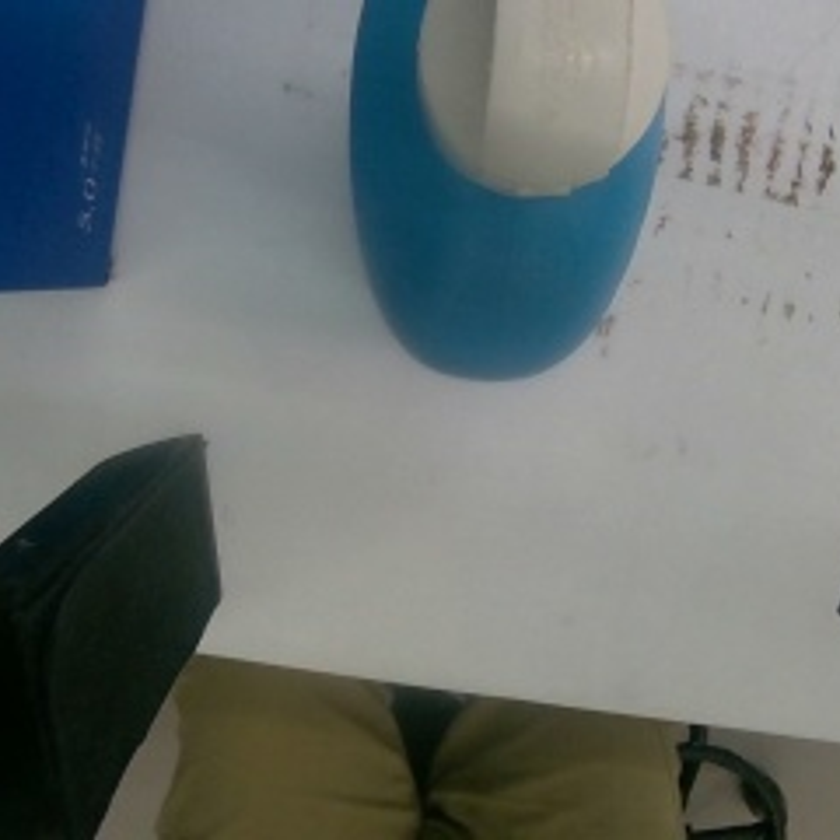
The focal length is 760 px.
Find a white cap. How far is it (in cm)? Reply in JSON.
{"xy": [544, 71], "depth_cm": 9.1}
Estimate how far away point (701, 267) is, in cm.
29.5
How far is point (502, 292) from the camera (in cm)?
12.3
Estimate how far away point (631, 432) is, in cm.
30.7
